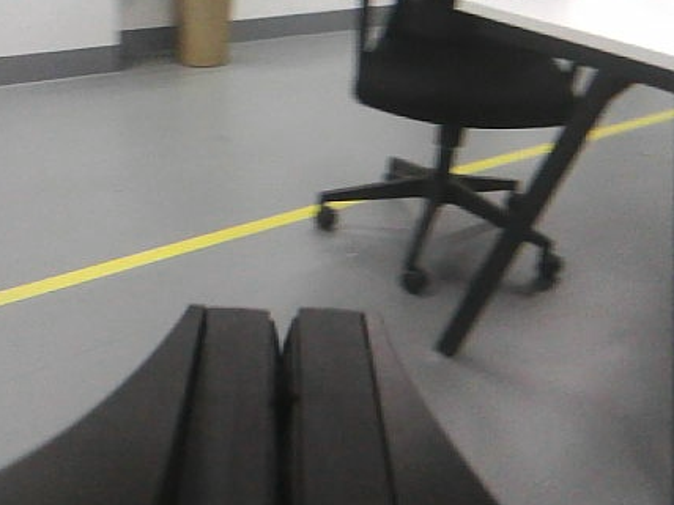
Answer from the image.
- What's the difference between how far the surface at column 616, row 268 is and how far the surface at column 388, row 499 is from the camera, in m? Return JSON.
- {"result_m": 1.96}
- What's the difference between how far the surface at column 95, row 82 is and how far the surface at column 369, row 268 is from the camera, in m? Return JSON.
- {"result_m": 1.43}
- What's the distance to the surface at column 518, row 346 from the camera position, in m? Return JSON.
- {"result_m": 1.66}
- distance camera the surface at column 446, row 257
(in m) Return JSON.
- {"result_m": 1.87}
- For this image, determine the depth of the surface at column 556, row 287. (in m) Return JSON.
- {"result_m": 1.88}
